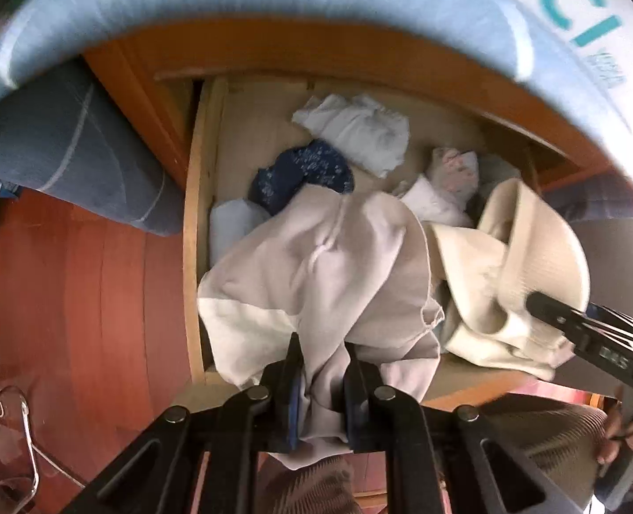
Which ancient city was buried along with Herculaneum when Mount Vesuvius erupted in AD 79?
The city of Pompeii was buried in that eruption.

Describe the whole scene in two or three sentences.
A wooden drawer is pulled open, with several pieces of folded or bunched fabric inside in white, navy, beige and cream. A black gripper reaches in from the bottom around a pale pinkish-beige cloth, and another black tool is at a cream cloth on the right. Blue-grey fabric hangs around the top and left, above a reddish wooden floor.

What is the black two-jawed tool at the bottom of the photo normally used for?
Gripping and picking things up

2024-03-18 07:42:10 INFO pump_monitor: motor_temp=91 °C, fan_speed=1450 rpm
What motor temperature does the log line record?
91 °C

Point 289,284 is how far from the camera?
0.124 m

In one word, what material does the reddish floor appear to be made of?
Wood

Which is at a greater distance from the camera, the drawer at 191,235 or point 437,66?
the drawer at 191,235

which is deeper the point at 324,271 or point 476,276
point 476,276

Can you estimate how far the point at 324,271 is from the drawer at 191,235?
0.116 m

